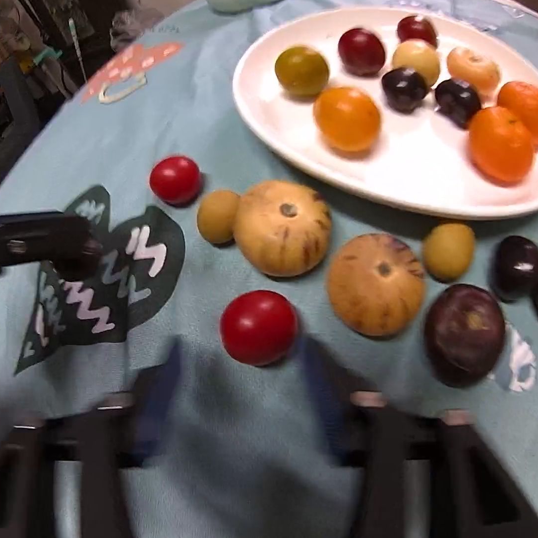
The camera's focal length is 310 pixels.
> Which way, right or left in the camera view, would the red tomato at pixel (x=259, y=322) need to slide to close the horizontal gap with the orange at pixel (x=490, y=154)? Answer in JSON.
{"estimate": "right"}
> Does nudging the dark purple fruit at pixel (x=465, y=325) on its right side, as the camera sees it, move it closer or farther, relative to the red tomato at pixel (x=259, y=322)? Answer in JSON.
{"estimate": "closer"}
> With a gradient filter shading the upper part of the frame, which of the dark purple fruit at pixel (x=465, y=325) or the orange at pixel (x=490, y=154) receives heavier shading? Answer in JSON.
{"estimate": "the orange"}
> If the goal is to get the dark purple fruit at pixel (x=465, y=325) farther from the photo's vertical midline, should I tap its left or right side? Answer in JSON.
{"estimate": "left"}
